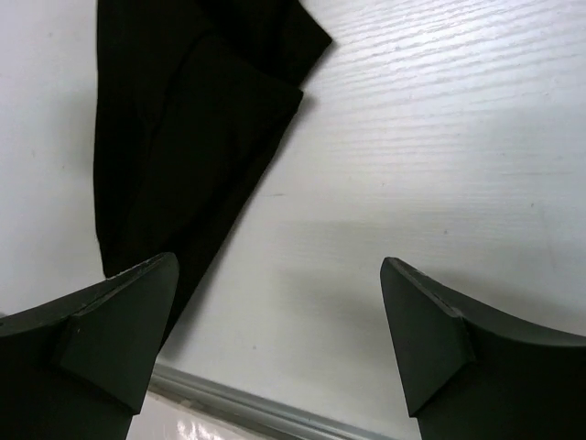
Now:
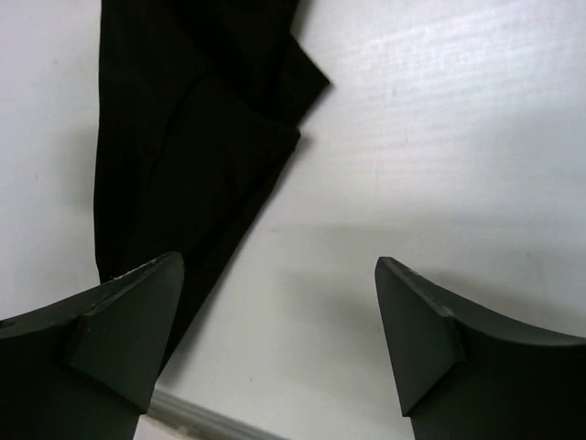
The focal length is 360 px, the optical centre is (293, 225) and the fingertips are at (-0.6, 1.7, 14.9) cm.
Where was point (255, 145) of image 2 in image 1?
[257, 106]
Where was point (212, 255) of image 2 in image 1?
[214, 222]
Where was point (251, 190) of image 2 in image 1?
[253, 153]
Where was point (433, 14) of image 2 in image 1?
out of view
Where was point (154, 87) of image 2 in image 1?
[154, 48]
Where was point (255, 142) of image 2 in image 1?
[258, 103]
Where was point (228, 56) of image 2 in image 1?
[229, 15]
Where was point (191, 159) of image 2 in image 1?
[193, 124]
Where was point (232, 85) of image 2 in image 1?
[233, 45]
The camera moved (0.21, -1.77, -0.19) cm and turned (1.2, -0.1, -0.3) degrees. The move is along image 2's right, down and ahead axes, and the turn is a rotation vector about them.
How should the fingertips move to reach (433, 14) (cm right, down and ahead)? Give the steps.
In image 1: out of view, so can't triangulate
Estimated depth: about 17.1 cm
Right of the camera: about 6.8 cm
Down from the camera: about -10.2 cm
Offset = (right, down, depth) - fingertips = (6.8, -10.2, 17.1) - (-0.6, 1.7, 14.9) = (7.4, -11.9, 2.2) cm
Would the fingertips close on that exact spot? no
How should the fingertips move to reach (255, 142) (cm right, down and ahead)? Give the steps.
In image 1: (258, 103)
Lens distortion: small
Corrected for the turn = (258, 103) rotated by (-1.2, 0.1, 0.3) degrees = (259, 111)
Parallax in y = 111 - 142 = -31 px
Pixels from centre = 111 - 225 = -114 px
Depth = (focal length * move down - pixels from centre * move ahead) / parallax = (360 * (-1.77) - (-114) * (-0.19)) / (-31) = (-637.2 - 21.66) / (-31) = -658.86 / (-31) = 21.3 cm
Right of the camera = (x - centre x) * depth / focal length = (255 - 293) * 21.3 / 360 = -2.2 cm
Down from the camera = (y - centre y) * depth / focal length = (142 - 225) * 21.3 / 360 = -4.9 cm
Offset = (right, down, depth) - fingertips = (-2.2, -4.9, 21.3) - (-0.6, 1.7, 14.9) = (-1.6, -6.6, 6.4) cm
Would the fingertips close on that exact spot? no
